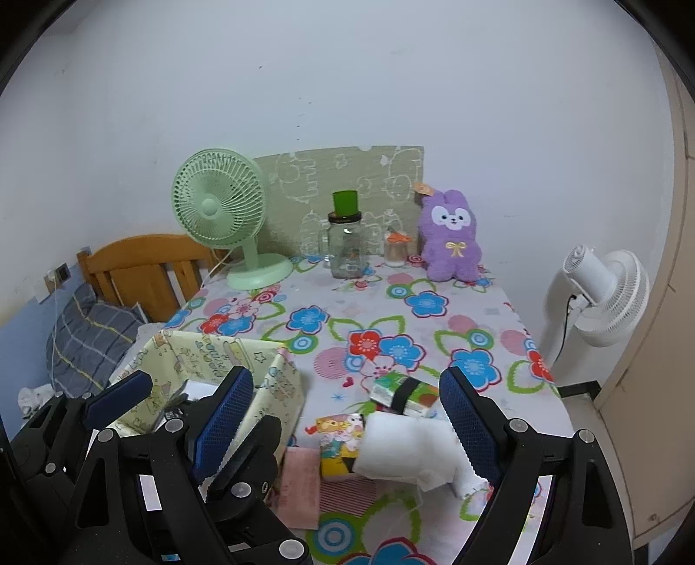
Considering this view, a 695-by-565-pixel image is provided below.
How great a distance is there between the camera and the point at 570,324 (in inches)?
21.59

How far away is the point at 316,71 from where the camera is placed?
0.47 meters

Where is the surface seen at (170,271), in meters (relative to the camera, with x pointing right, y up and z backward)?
(-0.629, 0.094, -0.811)

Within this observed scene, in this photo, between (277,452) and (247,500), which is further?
(277,452)

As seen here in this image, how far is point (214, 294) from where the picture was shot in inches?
23.11

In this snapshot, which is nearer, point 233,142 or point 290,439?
point 290,439

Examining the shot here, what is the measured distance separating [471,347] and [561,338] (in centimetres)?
51.6

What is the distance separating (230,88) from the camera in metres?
0.50

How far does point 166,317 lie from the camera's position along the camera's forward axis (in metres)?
0.90

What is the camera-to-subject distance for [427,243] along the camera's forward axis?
22.31 inches

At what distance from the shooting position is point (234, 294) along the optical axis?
0.57 m

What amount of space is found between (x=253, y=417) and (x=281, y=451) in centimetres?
7.5

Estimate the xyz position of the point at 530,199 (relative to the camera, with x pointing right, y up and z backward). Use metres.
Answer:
(0.494, 0.263, -0.555)

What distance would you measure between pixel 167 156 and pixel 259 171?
1.528ft

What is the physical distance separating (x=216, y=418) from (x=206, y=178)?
484 millimetres

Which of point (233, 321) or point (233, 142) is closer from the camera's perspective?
point (233, 321)

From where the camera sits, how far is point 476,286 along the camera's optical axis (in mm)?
526
